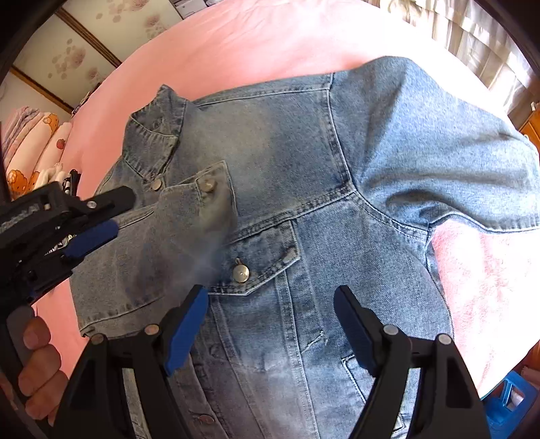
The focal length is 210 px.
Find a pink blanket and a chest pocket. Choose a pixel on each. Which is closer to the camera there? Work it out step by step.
Pink blanket: at (190, 63), depth ≈ 34.0 cm
Chest pocket: at (257, 258), depth ≈ 18.7 cm
Depths: 18.7 < 34.0
Closer: chest pocket
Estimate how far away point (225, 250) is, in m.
0.199
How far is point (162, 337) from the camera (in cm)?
6.9
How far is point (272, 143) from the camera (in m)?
0.209
